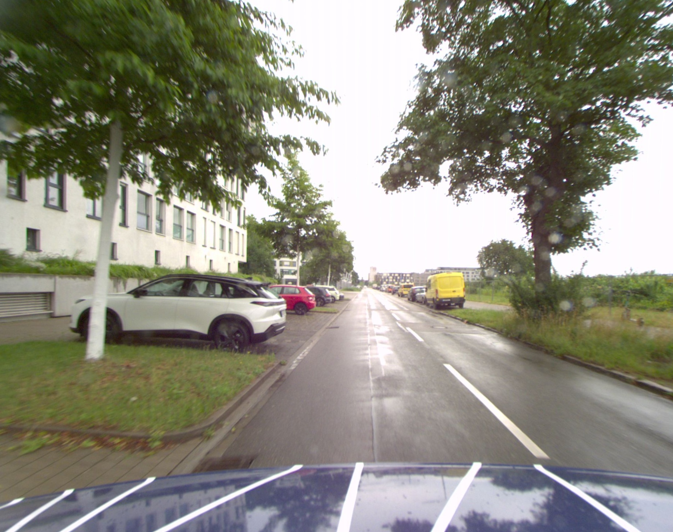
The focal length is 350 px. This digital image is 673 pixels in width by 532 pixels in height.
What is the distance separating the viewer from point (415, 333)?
35.6 feet

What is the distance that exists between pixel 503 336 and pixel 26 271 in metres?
14.6

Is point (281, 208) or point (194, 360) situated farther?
point (281, 208)

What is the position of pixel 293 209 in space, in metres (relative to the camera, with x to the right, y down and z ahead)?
(-2.44, -3.29, 21.07)

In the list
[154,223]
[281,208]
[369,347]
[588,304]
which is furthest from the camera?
[154,223]

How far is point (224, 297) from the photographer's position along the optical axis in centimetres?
756

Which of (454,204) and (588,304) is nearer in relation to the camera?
(588,304)

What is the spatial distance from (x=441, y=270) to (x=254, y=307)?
1824cm

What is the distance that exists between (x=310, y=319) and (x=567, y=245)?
10.9m

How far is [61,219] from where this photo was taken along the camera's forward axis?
15.8 meters

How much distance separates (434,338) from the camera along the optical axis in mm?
9999

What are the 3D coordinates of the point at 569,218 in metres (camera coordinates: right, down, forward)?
(6.95, -1.40, 9.94)

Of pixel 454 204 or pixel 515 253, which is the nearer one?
pixel 454 204

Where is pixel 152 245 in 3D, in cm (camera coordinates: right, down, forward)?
(-1099, -115, 2211)

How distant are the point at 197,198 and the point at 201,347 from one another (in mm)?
3132

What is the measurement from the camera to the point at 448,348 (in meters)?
8.35

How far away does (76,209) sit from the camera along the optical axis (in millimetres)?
16619

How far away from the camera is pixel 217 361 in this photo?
677 centimetres

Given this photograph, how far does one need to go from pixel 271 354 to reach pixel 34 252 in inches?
487

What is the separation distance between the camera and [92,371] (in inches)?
210

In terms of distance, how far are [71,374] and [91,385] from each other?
619 millimetres

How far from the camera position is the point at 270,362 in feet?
21.7

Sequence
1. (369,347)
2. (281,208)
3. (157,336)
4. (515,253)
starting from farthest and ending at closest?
(515,253) > (281,208) > (369,347) > (157,336)
